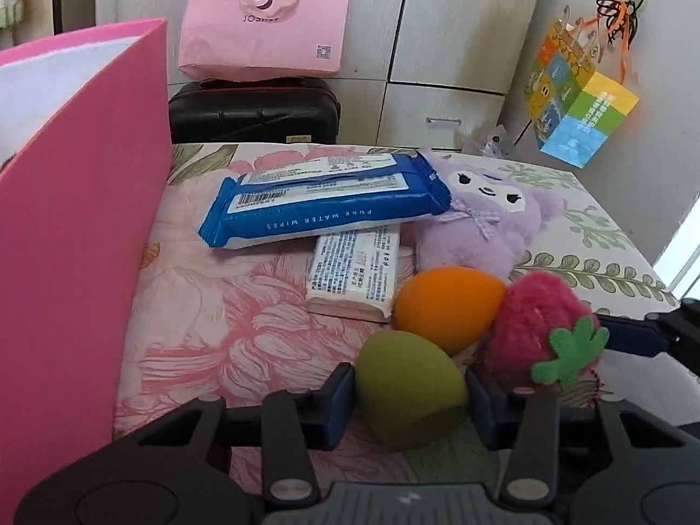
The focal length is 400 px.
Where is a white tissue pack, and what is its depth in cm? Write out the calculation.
Position in the image: (355, 275)
Edge pixels: (310, 262), (399, 275)
Span in pixels = √((399 − 310)² + (275 − 262)²) = 90 px
Physical span ≈ 4.2 cm
Distance from the camera = focal length × physical span / span in pixels = 400 × 4.2 / 90 = 18.7 cm
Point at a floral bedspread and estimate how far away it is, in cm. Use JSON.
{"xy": [230, 324], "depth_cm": 17.5}
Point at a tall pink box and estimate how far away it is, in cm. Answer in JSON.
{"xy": [62, 248], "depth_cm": 9.3}
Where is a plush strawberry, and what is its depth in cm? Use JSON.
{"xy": [543, 332], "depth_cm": 16.1}
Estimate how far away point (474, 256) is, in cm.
20.3
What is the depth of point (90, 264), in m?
0.117
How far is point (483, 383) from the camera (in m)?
0.122
